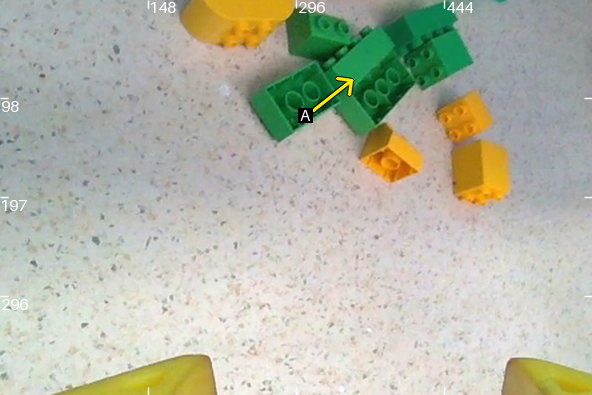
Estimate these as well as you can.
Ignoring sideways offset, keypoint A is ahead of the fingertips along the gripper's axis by 26.5cm.
